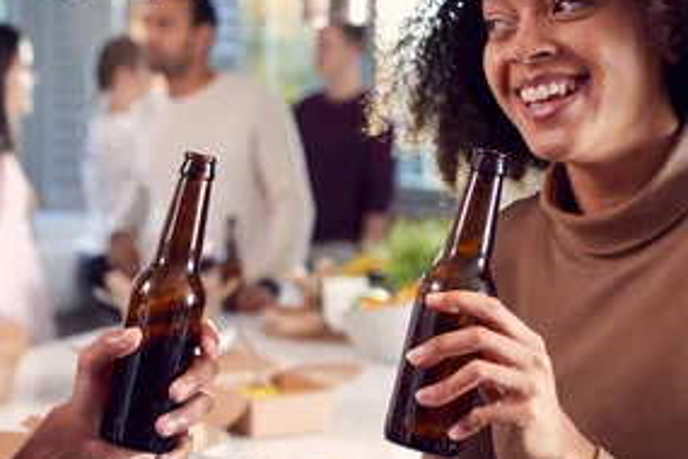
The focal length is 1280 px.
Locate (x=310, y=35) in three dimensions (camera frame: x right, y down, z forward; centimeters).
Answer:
(-17, -94, 623)

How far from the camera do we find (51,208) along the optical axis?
663cm

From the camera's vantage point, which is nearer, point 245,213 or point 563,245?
point 563,245

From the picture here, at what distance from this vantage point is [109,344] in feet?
3.69

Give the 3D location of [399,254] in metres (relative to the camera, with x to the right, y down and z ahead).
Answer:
(0.12, 0.06, 2.89)

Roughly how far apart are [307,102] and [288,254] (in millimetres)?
1144

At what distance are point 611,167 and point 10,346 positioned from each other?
50.9 inches

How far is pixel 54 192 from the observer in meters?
6.60

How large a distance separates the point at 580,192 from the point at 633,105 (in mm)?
122

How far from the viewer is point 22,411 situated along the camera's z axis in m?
2.23

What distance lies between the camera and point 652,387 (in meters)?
1.24

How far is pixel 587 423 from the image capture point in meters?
1.27

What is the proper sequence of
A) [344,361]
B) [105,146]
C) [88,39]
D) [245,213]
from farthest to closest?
[88,39], [105,146], [245,213], [344,361]

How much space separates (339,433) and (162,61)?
192 cm

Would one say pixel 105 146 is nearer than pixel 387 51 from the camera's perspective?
No

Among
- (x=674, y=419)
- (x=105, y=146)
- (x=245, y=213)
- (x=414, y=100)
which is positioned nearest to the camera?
(x=674, y=419)

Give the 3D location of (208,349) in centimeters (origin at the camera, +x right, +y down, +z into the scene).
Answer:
(-12, 11, 117)

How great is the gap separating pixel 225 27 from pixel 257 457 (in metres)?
4.49

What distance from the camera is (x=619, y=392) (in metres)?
1.26

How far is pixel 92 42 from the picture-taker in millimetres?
6341

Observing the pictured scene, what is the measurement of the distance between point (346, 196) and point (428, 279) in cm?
352

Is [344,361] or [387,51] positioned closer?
[387,51]

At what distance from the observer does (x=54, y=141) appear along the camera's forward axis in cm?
654
